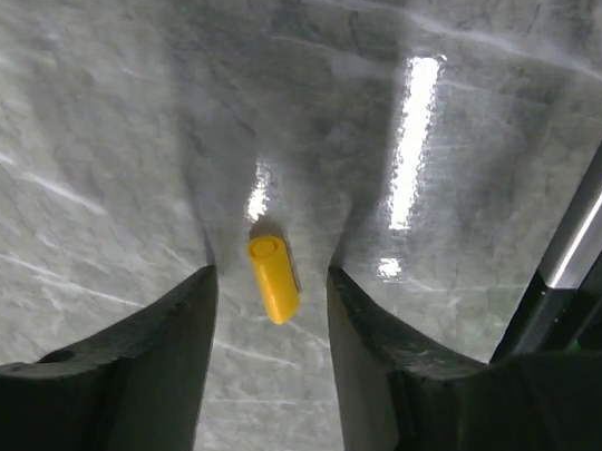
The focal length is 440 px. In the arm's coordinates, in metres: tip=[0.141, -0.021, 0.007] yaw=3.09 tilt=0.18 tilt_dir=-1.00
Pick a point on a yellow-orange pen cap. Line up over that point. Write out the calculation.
Yellow-orange pen cap: pixel (271, 266)
Where the gripper would land: (270, 279)
Error right in the image ≈ 0.001 m
Error up in the image ≈ 0.012 m
Image right, in the arm's axes = (cos(yaw), sin(yaw)) = (cos(3.09), sin(3.09)) = (-0.999, 0.052)
Image up, in the arm's axes = (-sin(yaw), cos(yaw)) = (-0.052, -0.999)
Move = error right * image right + error up * image up = 0.001 * (-0.999, 0.052) + 0.012 * (-0.052, -0.999) = (-0.002, -0.012) m
Goal = tip + move = (0.141, -0.021) + (-0.002, -0.012) = (0.139, -0.033) m
Length of the move = sqrt((-0.002)^2 + (-0.012)^2) = 0.012 m
Lined up before moving (within 0.02 m)? 0.012 < 0.02, so yes
